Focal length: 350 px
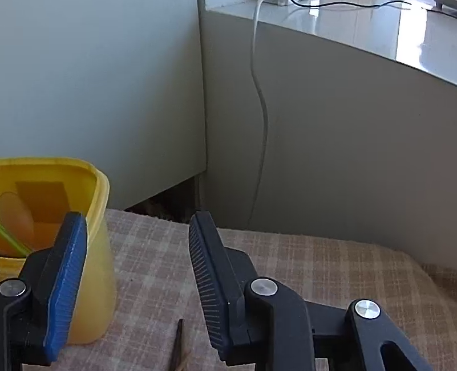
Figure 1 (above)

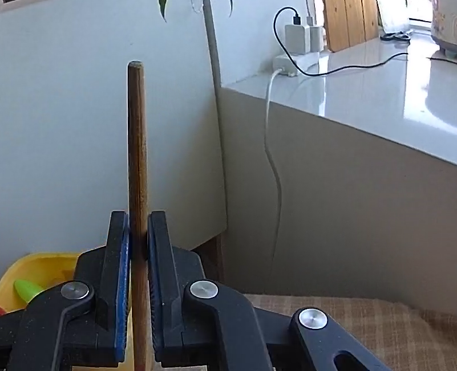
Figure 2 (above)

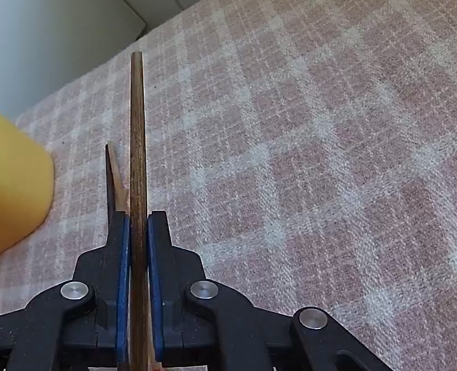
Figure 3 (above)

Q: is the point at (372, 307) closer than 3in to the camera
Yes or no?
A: No.
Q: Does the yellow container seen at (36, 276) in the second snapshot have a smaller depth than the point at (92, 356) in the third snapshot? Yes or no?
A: No.
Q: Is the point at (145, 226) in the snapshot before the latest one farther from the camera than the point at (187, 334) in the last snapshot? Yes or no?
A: Yes.
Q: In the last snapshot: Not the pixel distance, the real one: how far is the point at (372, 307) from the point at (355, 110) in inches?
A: 3.9in.
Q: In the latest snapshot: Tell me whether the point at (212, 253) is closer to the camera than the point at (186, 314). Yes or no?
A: No.
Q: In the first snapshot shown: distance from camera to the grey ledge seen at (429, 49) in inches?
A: 14.7in.
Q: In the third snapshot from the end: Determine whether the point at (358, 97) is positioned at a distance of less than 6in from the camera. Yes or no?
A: No.
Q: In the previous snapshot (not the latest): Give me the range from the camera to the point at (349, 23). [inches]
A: 29.3in.
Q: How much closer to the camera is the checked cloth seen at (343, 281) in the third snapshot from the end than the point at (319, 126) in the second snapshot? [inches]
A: 4.4in.
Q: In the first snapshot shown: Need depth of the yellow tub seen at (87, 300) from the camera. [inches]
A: 9.5in.
